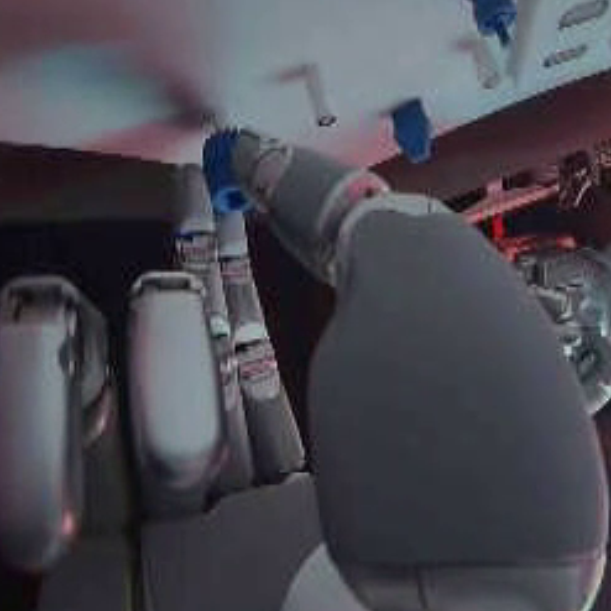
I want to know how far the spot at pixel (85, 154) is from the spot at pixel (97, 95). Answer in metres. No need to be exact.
0.04 m
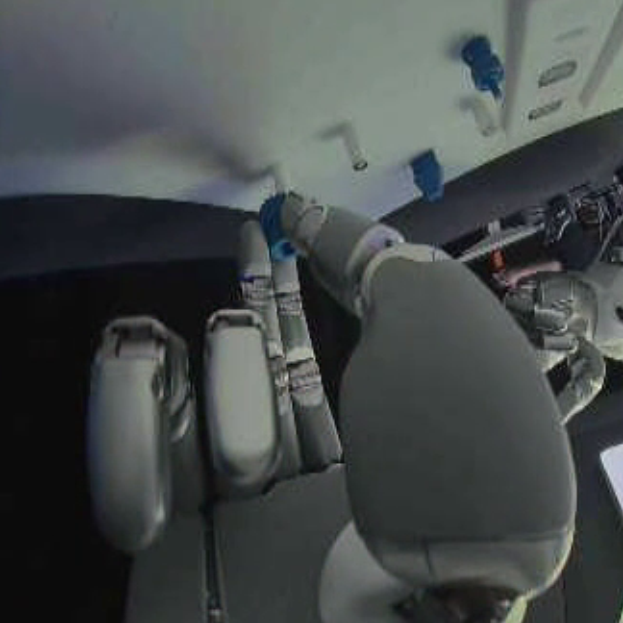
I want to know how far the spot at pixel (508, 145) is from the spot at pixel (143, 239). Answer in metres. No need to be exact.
0.28 m
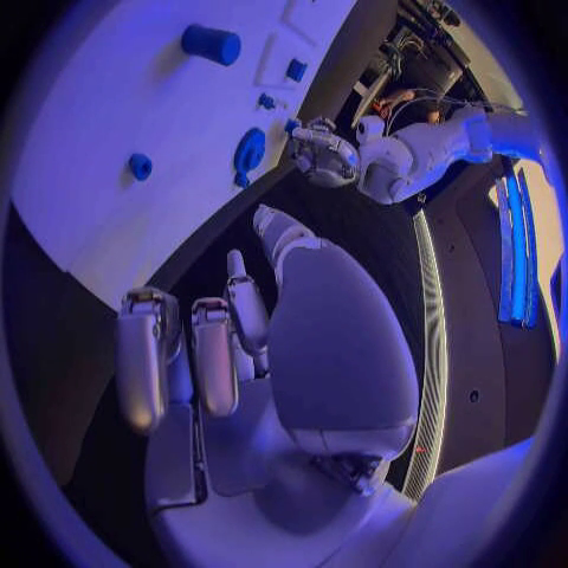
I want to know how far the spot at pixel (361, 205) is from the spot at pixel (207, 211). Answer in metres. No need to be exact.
1.36 m
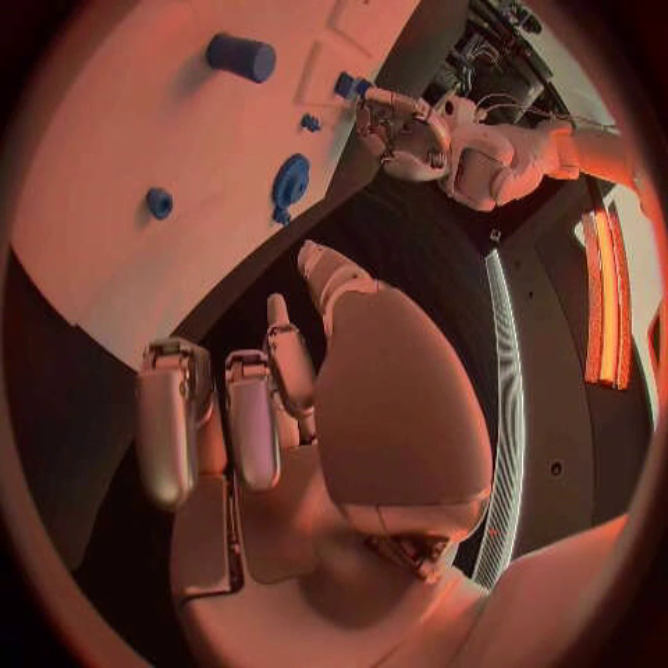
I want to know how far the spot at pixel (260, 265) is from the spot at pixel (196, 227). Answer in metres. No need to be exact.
0.19 m
